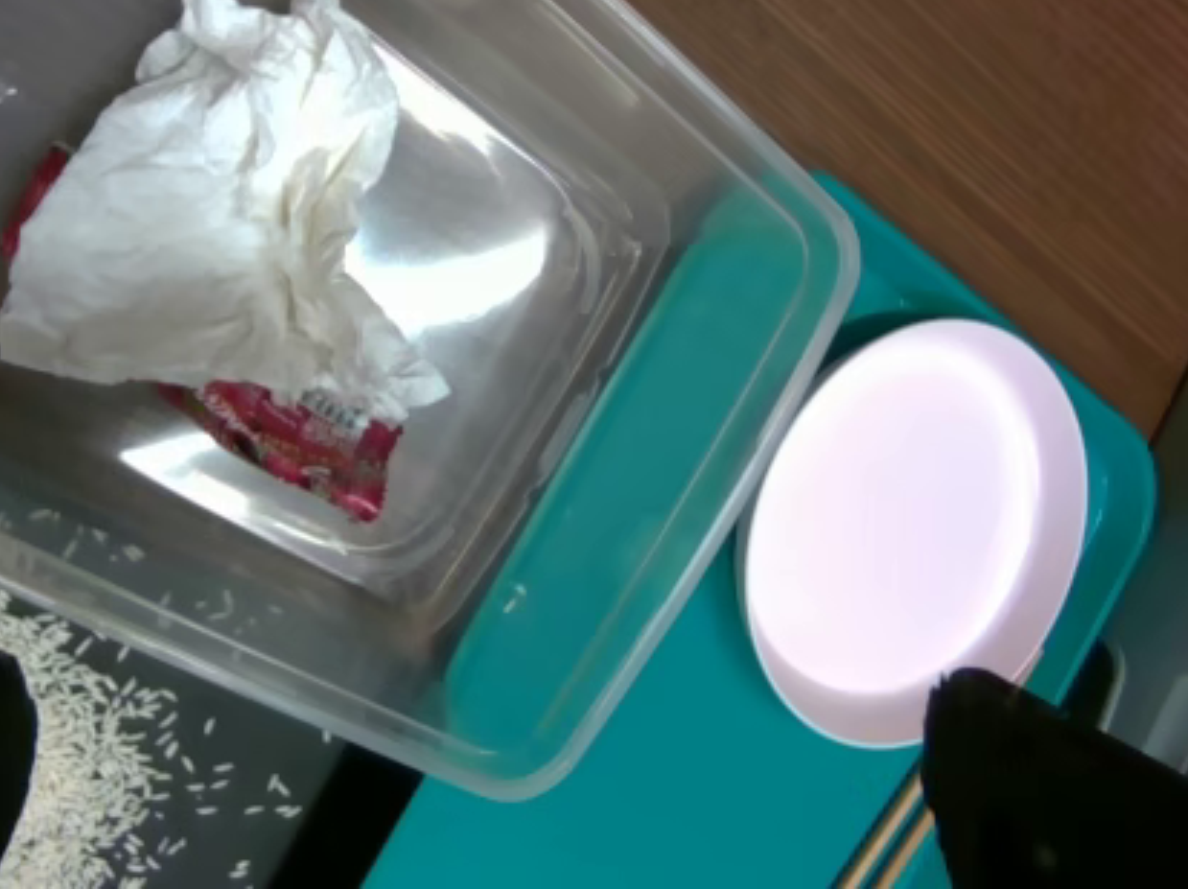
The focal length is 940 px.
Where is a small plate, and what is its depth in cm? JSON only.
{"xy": [919, 516], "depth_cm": 41.6}
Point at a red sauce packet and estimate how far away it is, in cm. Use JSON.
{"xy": [312, 441], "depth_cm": 27.5}
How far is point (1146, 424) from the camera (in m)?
0.469
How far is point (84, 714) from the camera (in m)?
0.305
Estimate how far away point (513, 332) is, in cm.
33.5
